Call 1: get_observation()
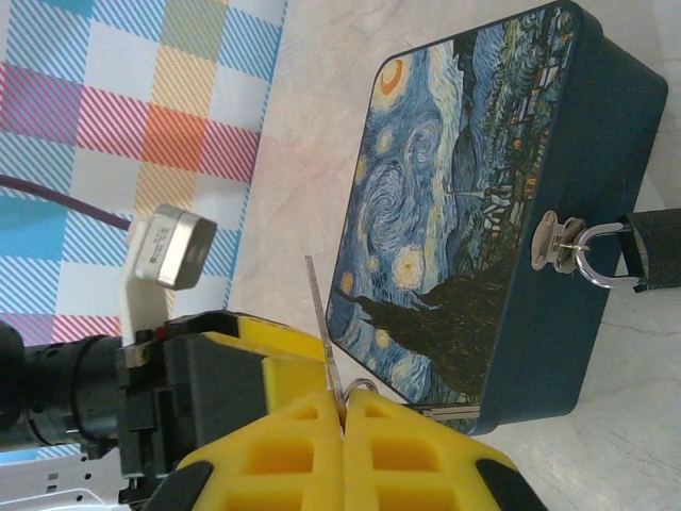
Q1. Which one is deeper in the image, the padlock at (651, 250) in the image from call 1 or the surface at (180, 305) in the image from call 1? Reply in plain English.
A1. Given the surface at (180, 305) in the image from call 1 and the padlock at (651, 250) in the image from call 1, the farther one from the lens is the surface at (180, 305) in the image from call 1.

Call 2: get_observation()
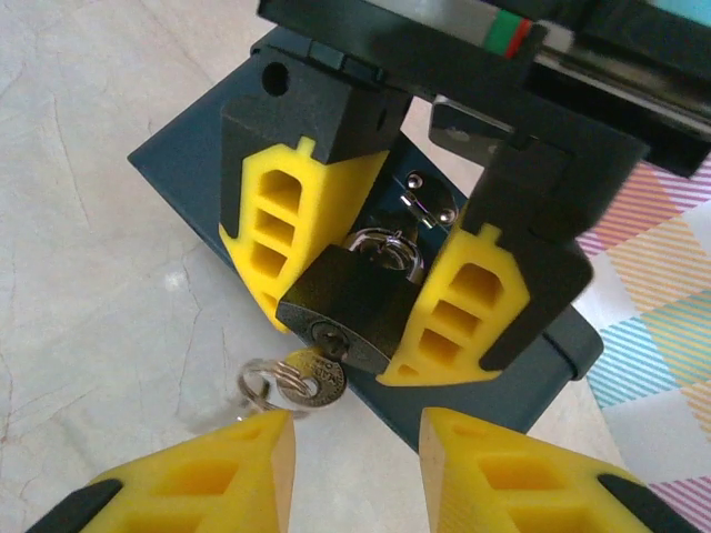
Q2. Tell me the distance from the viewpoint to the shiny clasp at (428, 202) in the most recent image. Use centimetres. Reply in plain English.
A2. The distance between the lens and the shiny clasp at (428, 202) in the most recent image is 14.1 centimetres.

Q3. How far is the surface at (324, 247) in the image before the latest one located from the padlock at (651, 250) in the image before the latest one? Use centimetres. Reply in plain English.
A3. The direct distance between the surface at (324, 247) in the image before the latest one and the padlock at (651, 250) in the image before the latest one works out to 31.7 centimetres.

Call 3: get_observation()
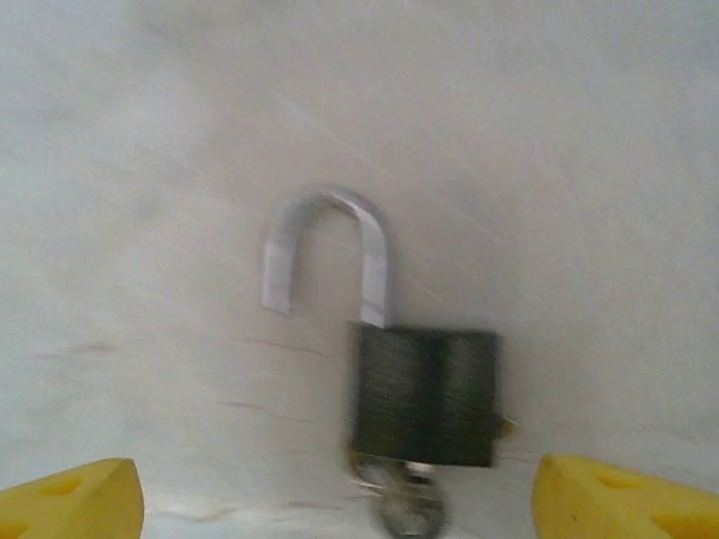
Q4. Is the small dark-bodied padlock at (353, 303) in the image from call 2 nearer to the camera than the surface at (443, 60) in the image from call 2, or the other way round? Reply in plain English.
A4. Comparing the surface at (443, 60) in the image from call 2 with the small dark-bodied padlock at (353, 303) in the image from call 2, the nearer to the camera is the surface at (443, 60) in the image from call 2.

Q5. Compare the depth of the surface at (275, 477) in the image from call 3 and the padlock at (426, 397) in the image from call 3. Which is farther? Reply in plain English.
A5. Between the surface at (275, 477) in the image from call 3 and the padlock at (426, 397) in the image from call 3, the one lying at greater depth is the surface at (275, 477) in the image from call 3.

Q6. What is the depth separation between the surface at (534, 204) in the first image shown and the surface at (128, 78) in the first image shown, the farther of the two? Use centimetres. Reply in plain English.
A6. The surface at (128, 78) in the first image shown is more remote from the camera than the surface at (534, 204) in the first image shown by 46.0 centimetres.

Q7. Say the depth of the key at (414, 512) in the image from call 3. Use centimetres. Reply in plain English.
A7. The camera is separated from the key at (414, 512) in the image from call 3 by 12.5 centimetres.

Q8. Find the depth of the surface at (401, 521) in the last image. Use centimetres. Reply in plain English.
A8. The camera is separated from the surface at (401, 521) in the last image by 12.6 centimetres.

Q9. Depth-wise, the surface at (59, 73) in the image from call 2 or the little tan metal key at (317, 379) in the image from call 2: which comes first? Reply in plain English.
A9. Of the surface at (59, 73) in the image from call 2 and the little tan metal key at (317, 379) in the image from call 2, nearest the camera position is the little tan metal key at (317, 379) in the image from call 2.

